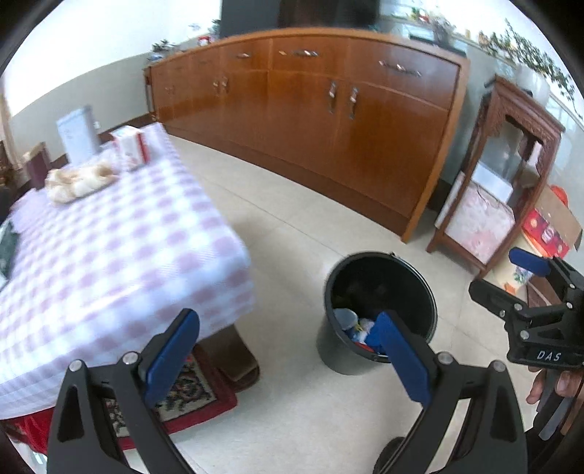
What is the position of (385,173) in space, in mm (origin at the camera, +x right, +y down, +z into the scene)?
(376, -283, 746)

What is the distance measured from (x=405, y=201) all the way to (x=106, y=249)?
881mm

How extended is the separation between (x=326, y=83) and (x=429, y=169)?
1.623 ft

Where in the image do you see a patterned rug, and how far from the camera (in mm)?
(183, 394), 352 mm

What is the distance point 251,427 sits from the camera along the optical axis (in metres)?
0.391

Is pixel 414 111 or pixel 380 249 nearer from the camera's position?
pixel 414 111

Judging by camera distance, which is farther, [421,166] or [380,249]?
[380,249]

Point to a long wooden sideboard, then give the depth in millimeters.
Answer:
[329,120], 769 millimeters

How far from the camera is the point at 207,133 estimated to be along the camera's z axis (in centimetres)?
132.7

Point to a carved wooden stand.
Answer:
(500,175)

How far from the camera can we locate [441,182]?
0.945 metres

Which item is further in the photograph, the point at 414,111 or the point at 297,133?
the point at 297,133

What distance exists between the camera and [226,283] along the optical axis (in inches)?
6.18

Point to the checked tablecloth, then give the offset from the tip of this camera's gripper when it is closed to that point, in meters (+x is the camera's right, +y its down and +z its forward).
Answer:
[110,237], offset (-0.161, -0.045, 0.028)

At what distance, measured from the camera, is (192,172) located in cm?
116.0

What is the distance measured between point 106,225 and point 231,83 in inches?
45.89

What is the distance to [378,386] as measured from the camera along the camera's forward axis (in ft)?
1.518

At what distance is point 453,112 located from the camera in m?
0.442

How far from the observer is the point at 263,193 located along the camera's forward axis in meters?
1.017

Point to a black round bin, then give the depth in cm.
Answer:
(380, 277), 48.9 cm

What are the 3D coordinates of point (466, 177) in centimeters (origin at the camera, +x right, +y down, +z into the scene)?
(61.9, -24.2, 54.7)

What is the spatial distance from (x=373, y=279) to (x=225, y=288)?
1.397 feet
